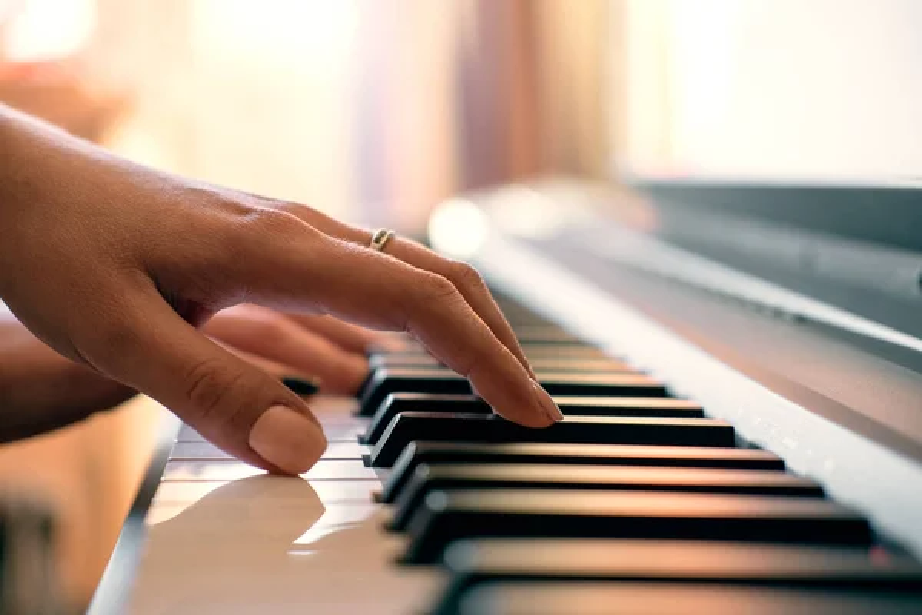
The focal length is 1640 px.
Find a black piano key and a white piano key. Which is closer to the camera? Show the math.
Black piano key: pixel (624, 517), depth ≈ 33.0 cm
White piano key: pixel (318, 486), depth ≈ 38.0 cm
Depths: 33.0 < 38.0
Closer: black piano key
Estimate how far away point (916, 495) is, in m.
0.32
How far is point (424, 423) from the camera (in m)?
0.40
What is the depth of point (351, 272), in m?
0.40
